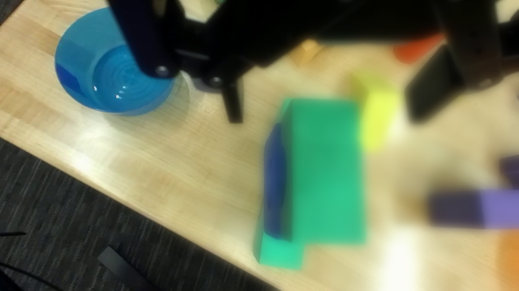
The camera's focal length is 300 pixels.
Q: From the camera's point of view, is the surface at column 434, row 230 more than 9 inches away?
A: yep
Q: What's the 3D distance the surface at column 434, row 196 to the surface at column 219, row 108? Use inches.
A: 10.3
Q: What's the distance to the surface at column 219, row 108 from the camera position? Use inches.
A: 13.9
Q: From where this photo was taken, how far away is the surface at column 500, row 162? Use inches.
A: 13.7
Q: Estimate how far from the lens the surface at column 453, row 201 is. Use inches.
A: 12.0
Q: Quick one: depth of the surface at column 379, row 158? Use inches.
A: 13.6
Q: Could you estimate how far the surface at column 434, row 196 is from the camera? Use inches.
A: 12.9
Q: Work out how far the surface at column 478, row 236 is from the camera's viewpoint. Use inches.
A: 13.0
